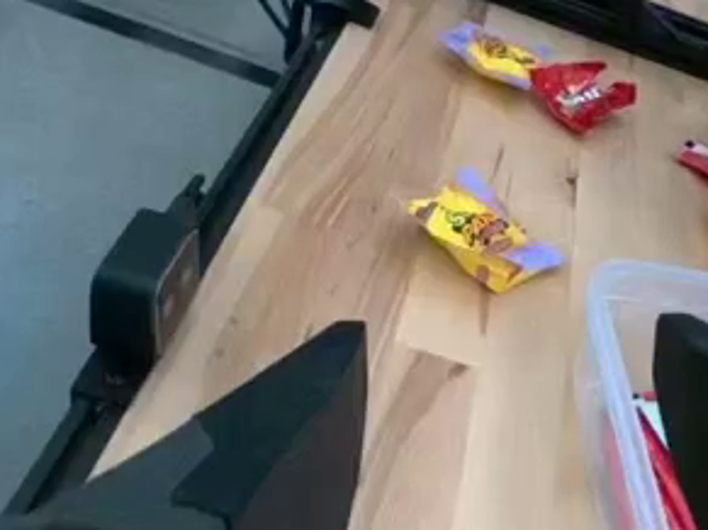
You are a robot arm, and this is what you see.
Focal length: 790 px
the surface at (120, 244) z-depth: 32.3 centimeters.
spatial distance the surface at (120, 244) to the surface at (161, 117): 144.9 centimeters.
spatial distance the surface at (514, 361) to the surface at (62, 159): 135.4 centimeters.
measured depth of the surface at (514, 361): 39.0 centimeters.
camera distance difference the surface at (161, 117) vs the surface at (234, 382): 135.8 centimeters.
